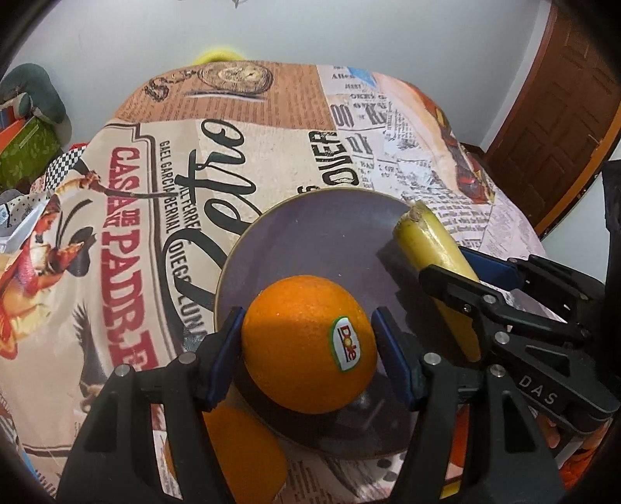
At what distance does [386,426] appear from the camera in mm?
111

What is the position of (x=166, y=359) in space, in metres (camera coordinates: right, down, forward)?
(-0.090, 0.068, 0.117)

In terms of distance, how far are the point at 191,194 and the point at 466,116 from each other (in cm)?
198.6

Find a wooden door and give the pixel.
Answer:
(559, 97)

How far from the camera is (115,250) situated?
0.479ft

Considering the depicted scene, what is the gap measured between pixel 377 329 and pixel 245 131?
10.74 inches

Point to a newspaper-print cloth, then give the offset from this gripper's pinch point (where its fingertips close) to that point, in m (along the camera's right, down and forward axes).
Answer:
(136, 217), offset (-0.160, -0.064, 0.044)

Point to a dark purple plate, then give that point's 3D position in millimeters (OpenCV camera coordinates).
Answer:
[322,237], at (8, -10, 175)

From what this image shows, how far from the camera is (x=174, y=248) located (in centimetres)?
16.2

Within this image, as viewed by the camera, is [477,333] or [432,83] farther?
[432,83]

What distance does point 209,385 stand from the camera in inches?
2.48

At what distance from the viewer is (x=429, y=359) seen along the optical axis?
71 mm

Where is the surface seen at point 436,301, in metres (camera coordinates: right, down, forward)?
(0.080, 0.033, 0.135)

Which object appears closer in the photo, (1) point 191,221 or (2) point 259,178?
(1) point 191,221

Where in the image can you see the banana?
[435, 248]

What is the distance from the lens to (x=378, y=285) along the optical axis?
166 mm

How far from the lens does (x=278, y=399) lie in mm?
82

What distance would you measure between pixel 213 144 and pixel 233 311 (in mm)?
223

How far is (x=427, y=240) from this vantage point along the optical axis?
132mm

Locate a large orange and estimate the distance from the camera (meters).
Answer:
[309,344], 0.079 meters

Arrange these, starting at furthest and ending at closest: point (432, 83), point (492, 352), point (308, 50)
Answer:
point (432, 83)
point (308, 50)
point (492, 352)

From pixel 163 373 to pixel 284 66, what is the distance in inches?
19.46
